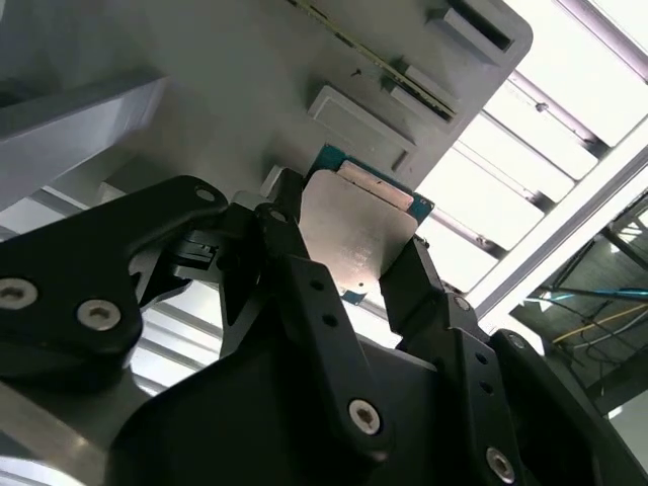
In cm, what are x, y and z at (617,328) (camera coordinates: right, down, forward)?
(100.5, 30.2, 135.2)

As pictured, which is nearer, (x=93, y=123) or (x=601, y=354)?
(x=93, y=123)

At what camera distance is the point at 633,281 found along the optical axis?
49.54 inches

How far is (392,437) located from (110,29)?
0.213 m

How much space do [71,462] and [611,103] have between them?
0.264 meters

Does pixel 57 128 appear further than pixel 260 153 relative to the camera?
No

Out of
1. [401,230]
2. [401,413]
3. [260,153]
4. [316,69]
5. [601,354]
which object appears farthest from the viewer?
[601,354]

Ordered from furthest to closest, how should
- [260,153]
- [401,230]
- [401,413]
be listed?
1. [260,153]
2. [401,230]
3. [401,413]

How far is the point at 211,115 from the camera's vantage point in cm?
20.7

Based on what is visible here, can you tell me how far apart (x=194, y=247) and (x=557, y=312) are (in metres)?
1.492

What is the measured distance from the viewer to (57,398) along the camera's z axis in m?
0.058

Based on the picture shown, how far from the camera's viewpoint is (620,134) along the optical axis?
216 mm

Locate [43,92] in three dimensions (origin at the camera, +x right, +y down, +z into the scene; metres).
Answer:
(-0.143, -0.075, 0.203)

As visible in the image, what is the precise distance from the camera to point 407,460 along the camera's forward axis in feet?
0.222

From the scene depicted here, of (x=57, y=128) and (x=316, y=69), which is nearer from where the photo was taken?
(x=57, y=128)

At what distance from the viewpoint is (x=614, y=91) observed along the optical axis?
206 millimetres

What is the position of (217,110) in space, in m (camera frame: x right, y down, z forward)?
(-0.054, -0.066, 0.206)

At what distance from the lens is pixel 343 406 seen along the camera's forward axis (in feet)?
0.208

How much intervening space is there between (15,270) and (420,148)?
188mm

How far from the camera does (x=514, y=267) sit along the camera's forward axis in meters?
0.258

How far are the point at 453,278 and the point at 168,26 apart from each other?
0.216 metres

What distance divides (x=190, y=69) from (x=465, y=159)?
152 millimetres

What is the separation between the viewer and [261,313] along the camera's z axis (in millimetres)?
94
